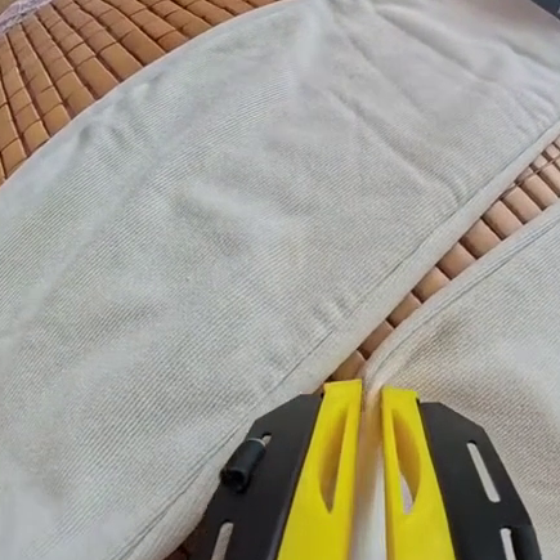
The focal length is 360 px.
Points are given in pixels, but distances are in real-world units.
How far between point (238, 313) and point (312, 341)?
38mm

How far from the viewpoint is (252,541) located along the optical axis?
6.2 cm

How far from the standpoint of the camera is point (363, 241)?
0.189 m

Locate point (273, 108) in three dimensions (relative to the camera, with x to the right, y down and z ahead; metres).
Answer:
(-0.009, -0.112, 0.232)

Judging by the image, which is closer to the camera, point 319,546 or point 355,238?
point 319,546

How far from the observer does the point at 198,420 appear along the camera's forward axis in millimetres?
159

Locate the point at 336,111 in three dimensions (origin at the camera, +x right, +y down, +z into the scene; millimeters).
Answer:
(31, -112, 231)

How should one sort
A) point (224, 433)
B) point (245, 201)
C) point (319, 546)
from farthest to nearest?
point (245, 201) → point (224, 433) → point (319, 546)

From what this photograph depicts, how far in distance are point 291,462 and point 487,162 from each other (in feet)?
0.716

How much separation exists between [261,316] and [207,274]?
0.124 feet

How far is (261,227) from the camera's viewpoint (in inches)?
7.79

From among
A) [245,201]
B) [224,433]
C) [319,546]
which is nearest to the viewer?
[319,546]

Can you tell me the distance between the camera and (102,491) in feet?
0.489

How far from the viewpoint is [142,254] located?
0.651 feet

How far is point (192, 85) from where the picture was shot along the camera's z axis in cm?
24.6

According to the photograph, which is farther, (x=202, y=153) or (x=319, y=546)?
(x=202, y=153)

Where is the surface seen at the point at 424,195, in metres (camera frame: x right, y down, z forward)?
(0.079, -0.052, 0.199)

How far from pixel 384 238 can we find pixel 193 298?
0.334 feet

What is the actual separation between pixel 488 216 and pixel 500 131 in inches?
3.09

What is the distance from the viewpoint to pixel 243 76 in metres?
0.248

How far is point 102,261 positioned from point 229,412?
112mm

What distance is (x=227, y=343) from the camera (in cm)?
17.0

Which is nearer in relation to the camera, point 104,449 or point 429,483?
point 429,483
